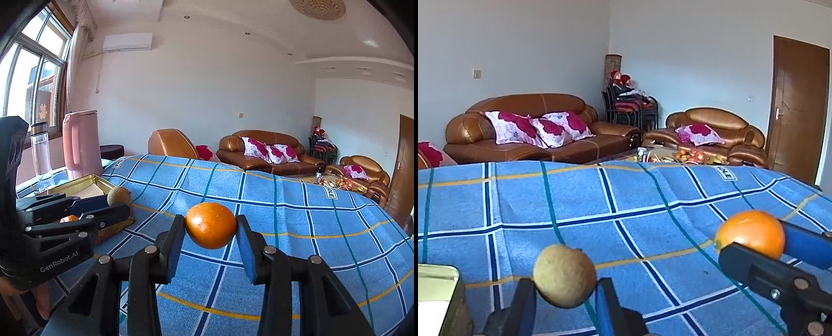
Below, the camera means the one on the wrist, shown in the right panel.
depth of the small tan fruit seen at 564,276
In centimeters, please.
It's about 10.3 cm away.

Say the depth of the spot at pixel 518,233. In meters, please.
The camera is 0.301 m from the spot at pixel 518,233.

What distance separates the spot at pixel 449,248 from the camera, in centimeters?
26.1 cm from the camera.

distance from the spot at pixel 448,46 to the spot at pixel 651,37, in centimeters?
304.2 cm

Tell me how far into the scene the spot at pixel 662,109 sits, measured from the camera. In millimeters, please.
It's roughly 4412 mm from the lens.

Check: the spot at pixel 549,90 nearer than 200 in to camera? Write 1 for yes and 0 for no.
1

